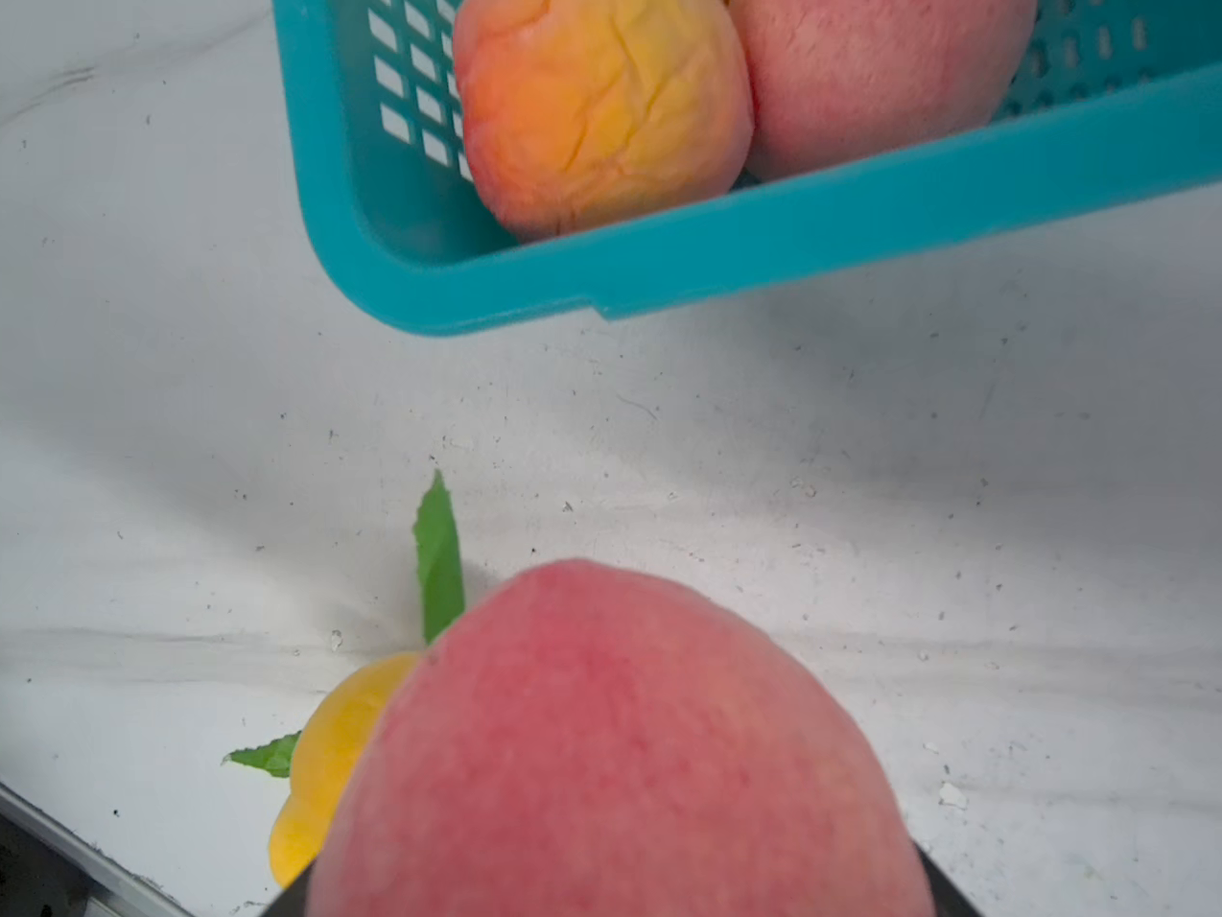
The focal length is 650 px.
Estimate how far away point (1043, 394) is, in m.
0.20
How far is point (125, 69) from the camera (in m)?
0.29
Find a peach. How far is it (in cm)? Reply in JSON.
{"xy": [522, 854], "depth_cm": 6.2}
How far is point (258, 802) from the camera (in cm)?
27.3
